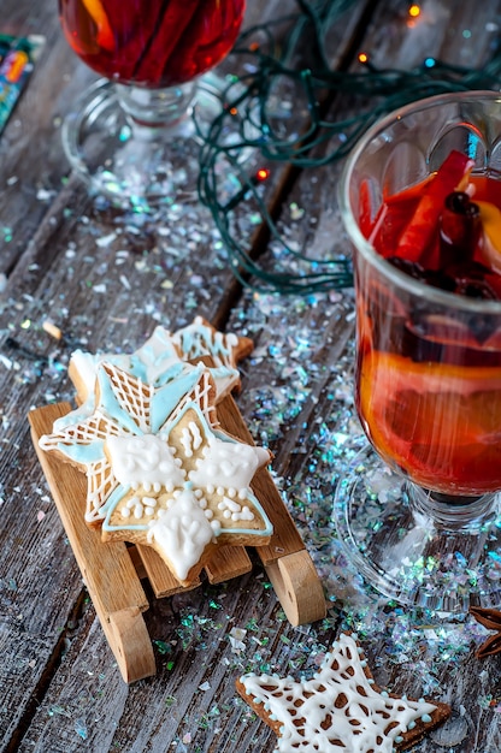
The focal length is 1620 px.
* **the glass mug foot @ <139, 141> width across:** 6.3 cm
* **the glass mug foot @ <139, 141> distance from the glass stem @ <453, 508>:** 20.8 cm
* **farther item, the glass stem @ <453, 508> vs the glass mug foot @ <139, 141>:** The glass mug foot
